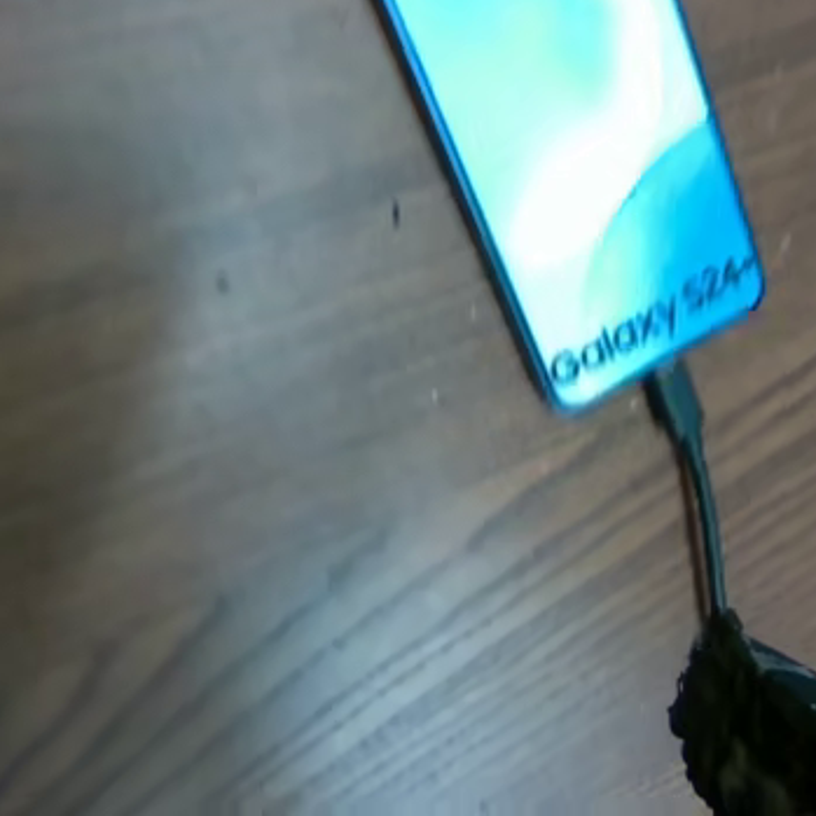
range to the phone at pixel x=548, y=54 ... 0.188 meters
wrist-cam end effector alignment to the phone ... 0.053 meters right, 0.066 meters up
